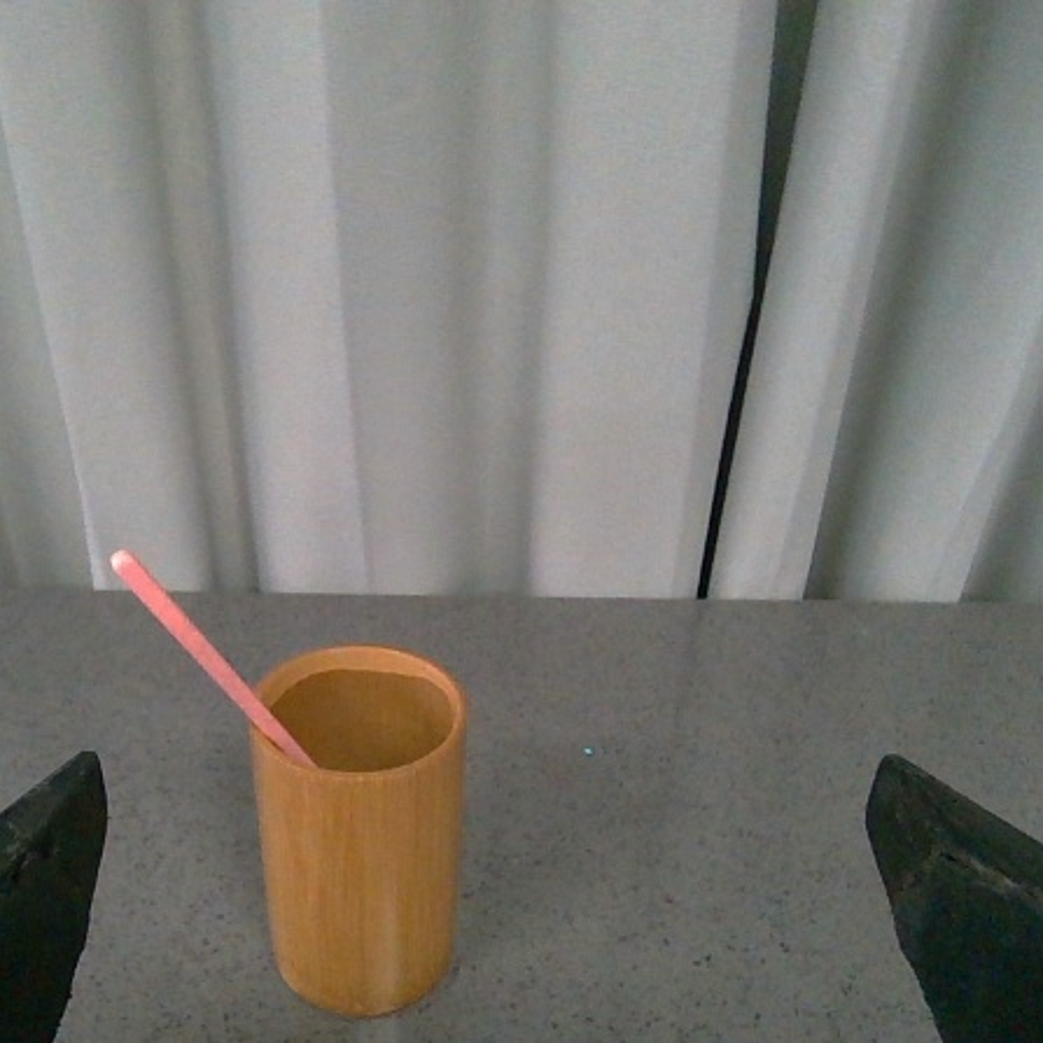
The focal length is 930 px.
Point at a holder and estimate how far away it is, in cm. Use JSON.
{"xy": [358, 836], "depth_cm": 32.1}
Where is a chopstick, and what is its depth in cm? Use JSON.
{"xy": [206, 652], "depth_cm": 30.1}
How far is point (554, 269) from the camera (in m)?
0.544
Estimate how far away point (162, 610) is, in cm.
28.7
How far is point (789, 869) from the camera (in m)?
0.437
